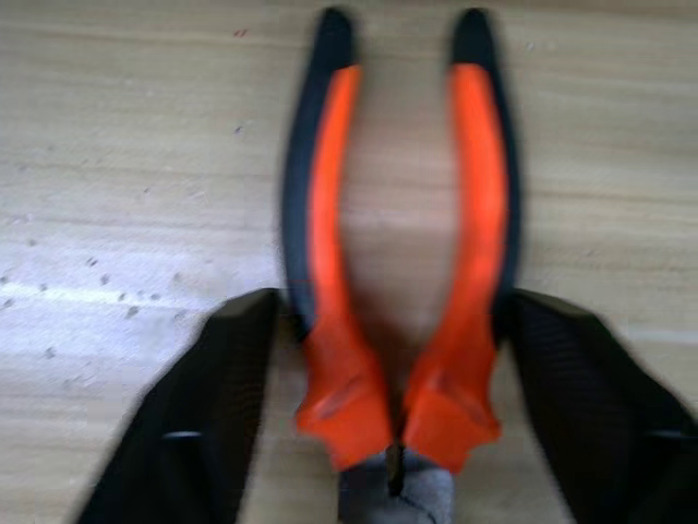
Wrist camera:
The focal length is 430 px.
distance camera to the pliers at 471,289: 0.092 m.
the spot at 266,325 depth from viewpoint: 0.091 m.
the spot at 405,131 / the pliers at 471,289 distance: 0.047 m.
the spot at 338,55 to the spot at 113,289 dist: 0.080 m.
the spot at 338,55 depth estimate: 0.097 m.
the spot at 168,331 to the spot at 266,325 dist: 0.033 m.
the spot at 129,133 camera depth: 0.115 m.
